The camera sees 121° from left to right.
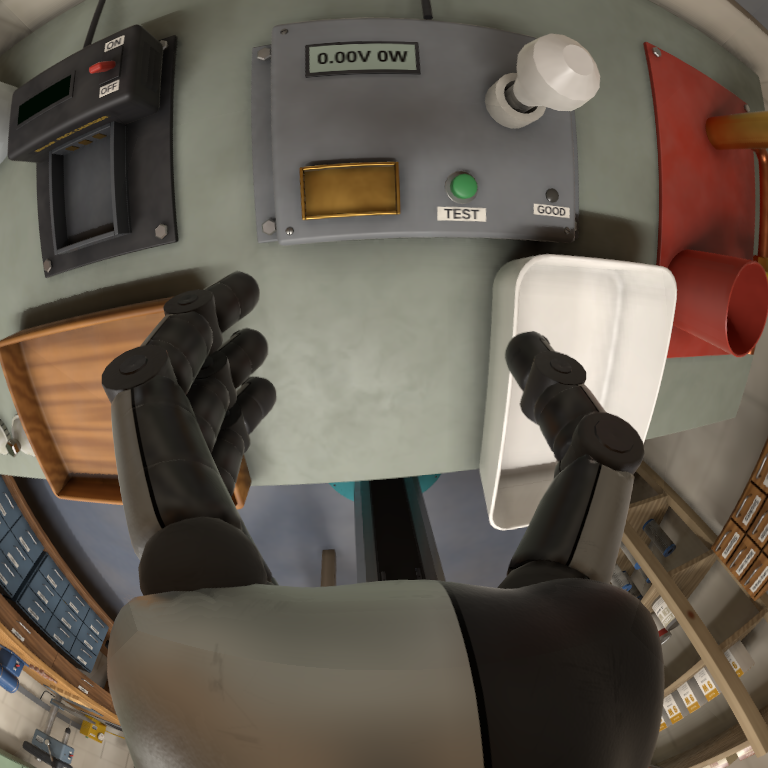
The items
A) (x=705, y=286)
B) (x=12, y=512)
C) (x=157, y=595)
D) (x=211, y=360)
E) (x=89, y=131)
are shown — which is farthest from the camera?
(x=12, y=512)

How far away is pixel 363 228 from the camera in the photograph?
0.286 m

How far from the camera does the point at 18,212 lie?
25.2cm

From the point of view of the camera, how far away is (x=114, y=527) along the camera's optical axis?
61.20 inches

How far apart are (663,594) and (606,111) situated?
1213 mm

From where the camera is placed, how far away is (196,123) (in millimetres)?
260

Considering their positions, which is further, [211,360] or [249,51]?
[249,51]

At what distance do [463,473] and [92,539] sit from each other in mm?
2214

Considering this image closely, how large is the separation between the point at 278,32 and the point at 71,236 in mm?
297

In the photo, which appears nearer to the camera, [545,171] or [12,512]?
[545,171]

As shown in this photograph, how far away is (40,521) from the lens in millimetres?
1526

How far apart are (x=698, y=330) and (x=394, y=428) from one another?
1.293 ft

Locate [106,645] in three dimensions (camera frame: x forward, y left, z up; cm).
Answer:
(167.6, 210.4, -198.3)

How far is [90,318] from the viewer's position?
279 millimetres

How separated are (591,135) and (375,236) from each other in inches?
11.03

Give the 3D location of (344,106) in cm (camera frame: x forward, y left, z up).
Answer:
(24.1, 3.3, 23.1)

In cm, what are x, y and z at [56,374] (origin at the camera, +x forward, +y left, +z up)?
(33.4, 41.9, 1.2)

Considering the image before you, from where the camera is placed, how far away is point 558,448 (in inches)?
3.84

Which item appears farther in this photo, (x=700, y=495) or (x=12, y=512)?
(x=12, y=512)

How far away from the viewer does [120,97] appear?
0.605 feet

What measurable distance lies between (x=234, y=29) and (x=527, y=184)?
33.6 centimetres

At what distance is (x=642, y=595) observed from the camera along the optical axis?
122.6 centimetres

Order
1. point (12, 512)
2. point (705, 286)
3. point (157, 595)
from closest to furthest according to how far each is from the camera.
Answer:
point (157, 595), point (705, 286), point (12, 512)
